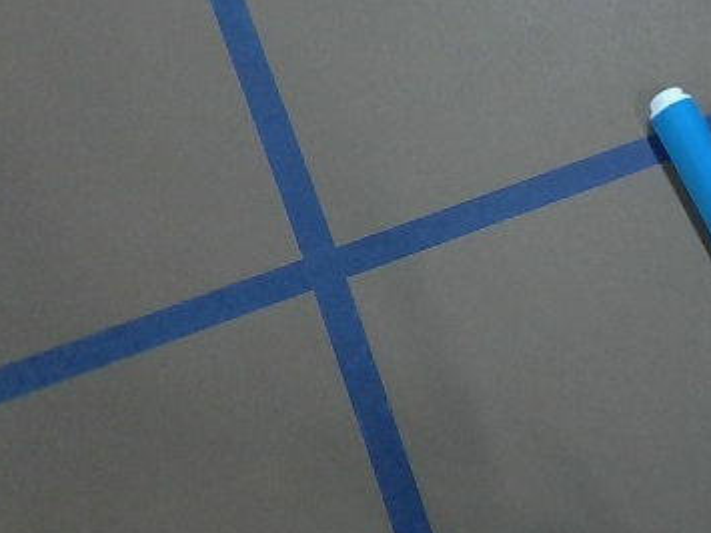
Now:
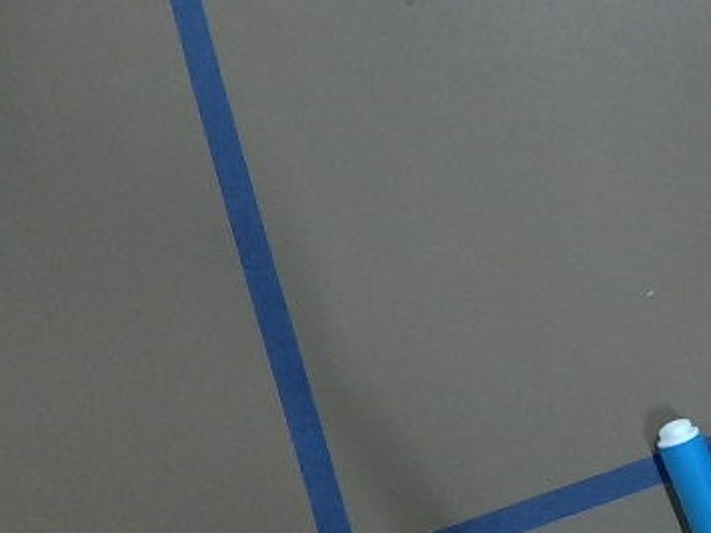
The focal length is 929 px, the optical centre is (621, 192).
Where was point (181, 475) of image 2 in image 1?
[140, 171]
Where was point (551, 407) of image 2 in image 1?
[532, 93]
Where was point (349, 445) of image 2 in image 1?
[318, 136]
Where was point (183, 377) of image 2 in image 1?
[138, 75]
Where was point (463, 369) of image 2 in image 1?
[434, 59]
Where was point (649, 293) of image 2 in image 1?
out of view
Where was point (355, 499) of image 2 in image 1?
[328, 189]
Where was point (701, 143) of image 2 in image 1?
out of view
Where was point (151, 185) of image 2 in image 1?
out of view
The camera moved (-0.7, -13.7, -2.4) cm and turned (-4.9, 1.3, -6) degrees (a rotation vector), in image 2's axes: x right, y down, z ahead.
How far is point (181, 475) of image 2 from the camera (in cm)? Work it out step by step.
Match in image 1: (140, 171)
Lens distortion: small
Corrected for the turn = (140, 171) rotated by (4.9, -1.3, 6) degrees = (118, 38)
Shift in y = 38 - 475 = -437 px
Pixels from centre = 38 - 192 = -154 px
Depth = (focal length * move down - pixels from centre * move ahead) / shift = (929 * (-13.7) - (-154) * (-2.4)) / (-437) = (-12727.3 - 369.6) / (-437) = -13096.9 / (-437) = 30.0 cm
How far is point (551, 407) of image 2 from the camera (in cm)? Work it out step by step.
Match in image 1: (532, 93)
Lens distortion: small
Corrected for the turn = (532, 93) rotated by (4.9, -1.3, 6) degrees = (525, 1)
Shift in y = 1 - 407 = -406 px
Pixels from centre = 1 - 192 = -191 px
Depth = (focal length * move down - pixels from centre * move ahead) / shift = (929 * (-13.7) - (-191) * (-2.4)) / (-406) = (-12727.3 - 458.4) / (-406) = -13185.7 / (-406) = 32.5 cm
